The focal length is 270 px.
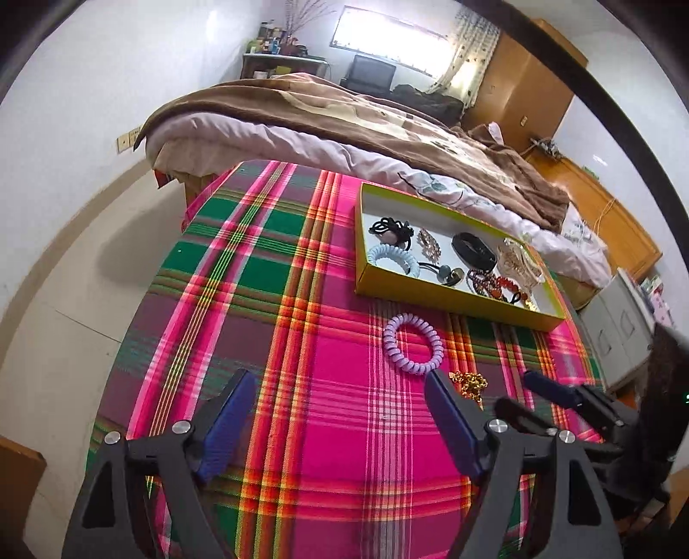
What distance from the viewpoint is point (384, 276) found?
0.670 feet

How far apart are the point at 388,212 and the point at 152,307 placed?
279 mm

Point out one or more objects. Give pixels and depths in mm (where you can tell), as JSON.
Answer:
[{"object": "gold chain", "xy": [470, 383]}, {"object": "plaid tablecloth", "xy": [259, 301], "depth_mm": 193}, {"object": "lilac spiral hair tie", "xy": [412, 344]}, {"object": "brown blanket", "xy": [366, 124], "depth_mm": 810}, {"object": "green-rimmed tray", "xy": [457, 301], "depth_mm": 224}]

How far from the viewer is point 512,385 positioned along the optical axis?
0.207 meters

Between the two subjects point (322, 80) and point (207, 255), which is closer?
point (207, 255)

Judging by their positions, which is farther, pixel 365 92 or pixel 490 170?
pixel 365 92

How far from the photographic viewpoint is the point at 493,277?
0.916 feet

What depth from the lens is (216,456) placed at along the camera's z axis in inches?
2.75

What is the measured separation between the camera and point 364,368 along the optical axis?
0.182 meters

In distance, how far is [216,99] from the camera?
0.503 meters

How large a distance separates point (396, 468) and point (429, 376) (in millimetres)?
77

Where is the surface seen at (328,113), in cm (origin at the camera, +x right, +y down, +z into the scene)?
(-4.6, -65.2, 75.1)

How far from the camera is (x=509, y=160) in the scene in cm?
129.9

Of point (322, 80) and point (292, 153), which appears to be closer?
point (292, 153)

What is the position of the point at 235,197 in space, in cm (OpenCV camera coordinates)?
(-12.0, -11.8, 26.7)

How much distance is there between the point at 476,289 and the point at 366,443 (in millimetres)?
209

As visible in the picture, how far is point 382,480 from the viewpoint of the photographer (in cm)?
13.4

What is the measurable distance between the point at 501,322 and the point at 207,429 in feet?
0.935
